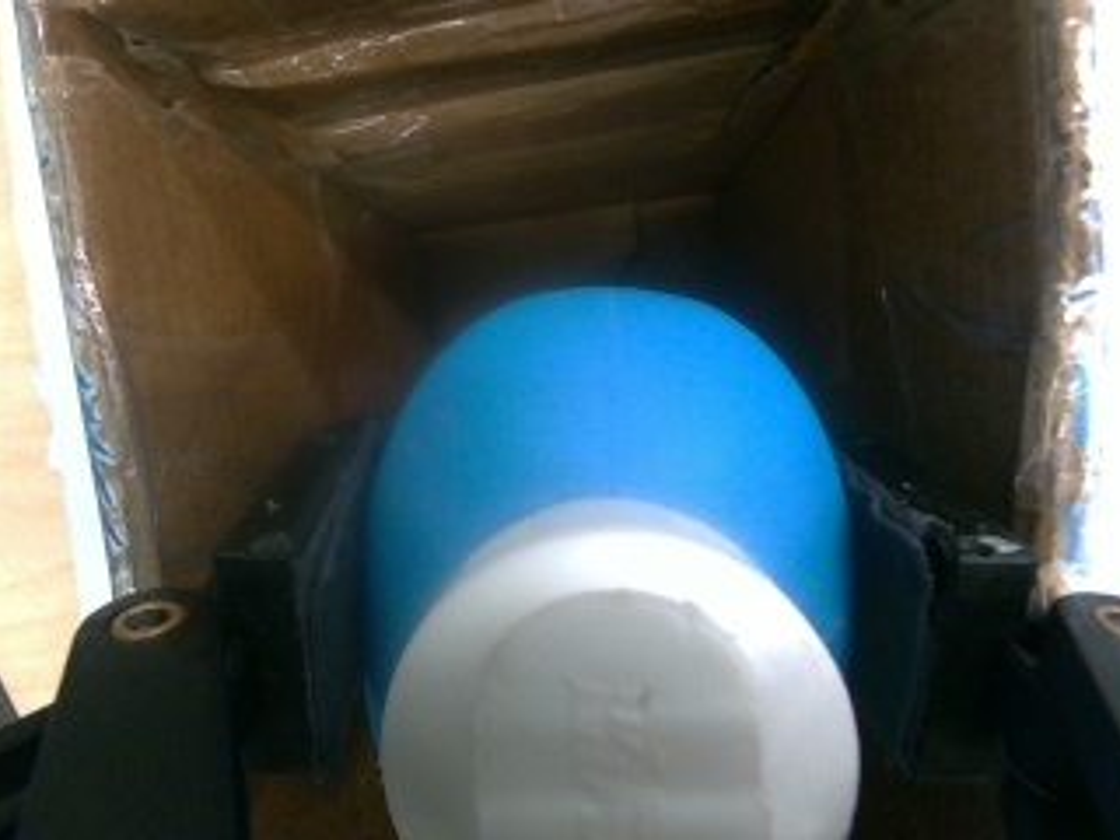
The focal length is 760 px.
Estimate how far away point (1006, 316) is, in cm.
8.0
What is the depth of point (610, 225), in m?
0.233
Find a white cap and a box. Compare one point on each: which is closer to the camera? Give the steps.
White cap: pixel (621, 708), depth ≈ 5.4 cm
Box: pixel (344, 166), depth ≈ 15.2 cm
Depths: 5.4 < 15.2
Closer: white cap
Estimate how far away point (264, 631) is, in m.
0.070
